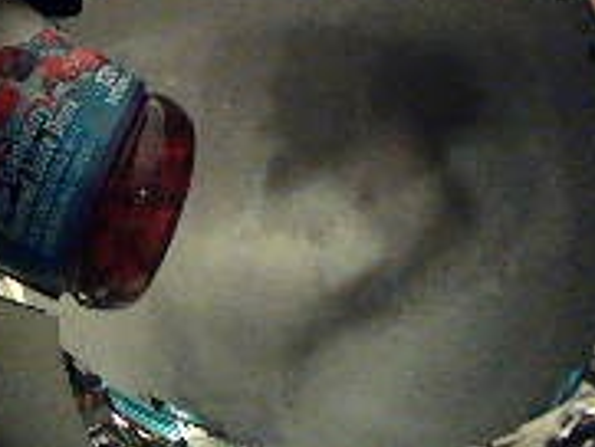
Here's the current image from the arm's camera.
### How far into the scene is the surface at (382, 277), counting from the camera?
About 0.220 m.

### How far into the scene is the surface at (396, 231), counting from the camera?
About 0.213 m.

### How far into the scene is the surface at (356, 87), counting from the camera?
About 0.204 m.

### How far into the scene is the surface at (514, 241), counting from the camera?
About 0.189 m.

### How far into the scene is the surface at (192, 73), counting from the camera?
About 0.244 m.

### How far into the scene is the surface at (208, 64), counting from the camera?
About 0.238 m.

